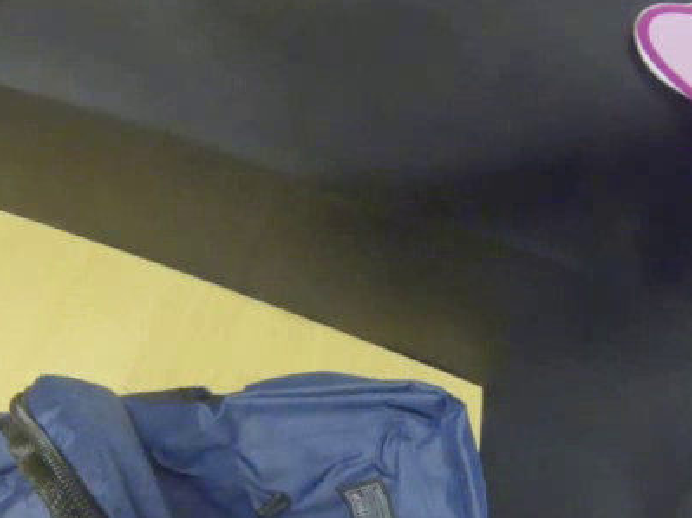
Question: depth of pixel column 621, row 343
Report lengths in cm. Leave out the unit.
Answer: 42.7

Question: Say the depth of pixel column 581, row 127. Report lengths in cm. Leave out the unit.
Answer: 33.7

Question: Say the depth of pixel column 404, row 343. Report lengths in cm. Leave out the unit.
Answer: 52.5

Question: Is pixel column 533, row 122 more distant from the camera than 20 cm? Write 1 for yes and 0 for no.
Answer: 1

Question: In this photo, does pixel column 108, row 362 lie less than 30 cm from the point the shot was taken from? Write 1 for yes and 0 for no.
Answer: 0

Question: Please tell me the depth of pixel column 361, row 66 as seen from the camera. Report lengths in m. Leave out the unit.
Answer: 0.339

